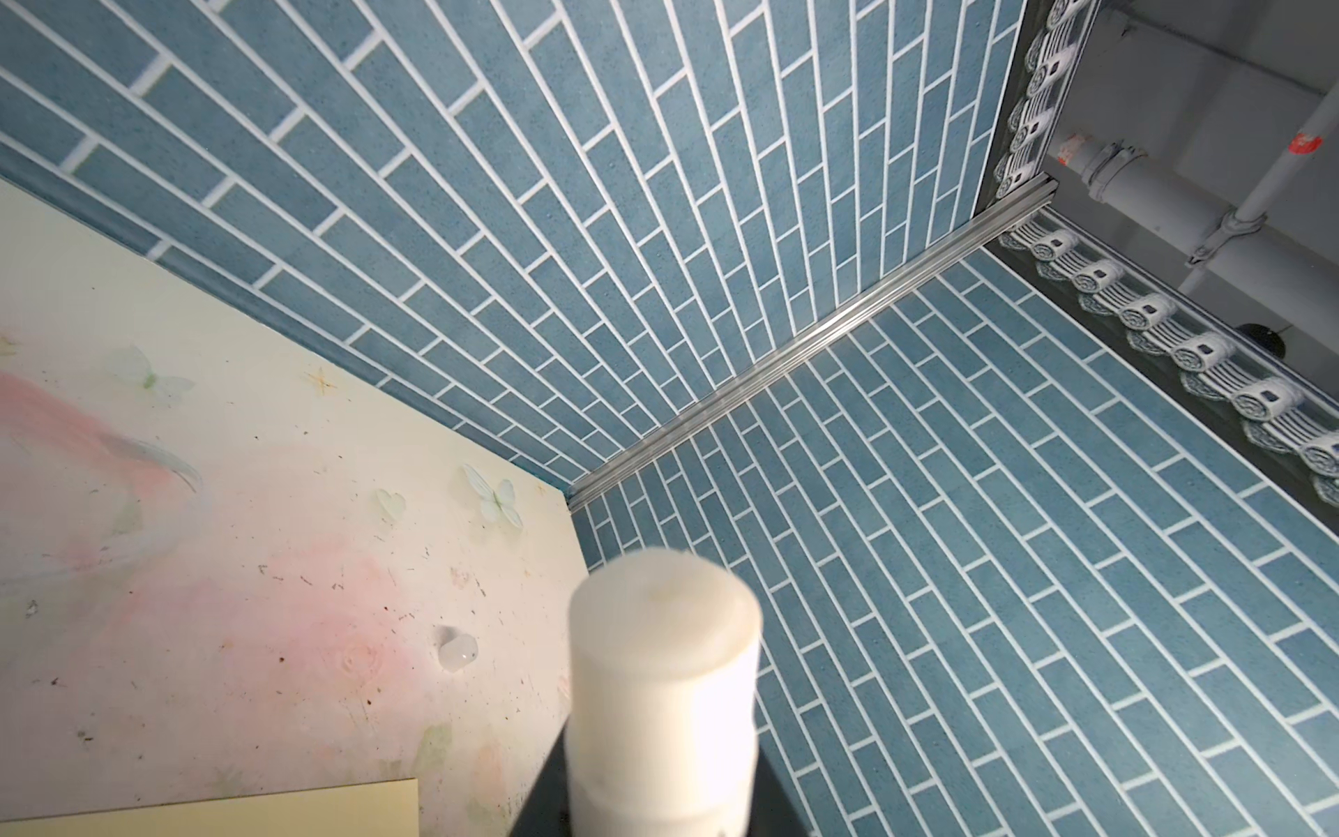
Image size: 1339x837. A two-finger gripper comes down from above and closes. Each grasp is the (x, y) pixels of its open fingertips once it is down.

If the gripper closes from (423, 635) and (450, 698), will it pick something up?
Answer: No

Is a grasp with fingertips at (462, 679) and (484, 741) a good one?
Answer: No

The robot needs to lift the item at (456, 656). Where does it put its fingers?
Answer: [[445, 633], [465, 681]]

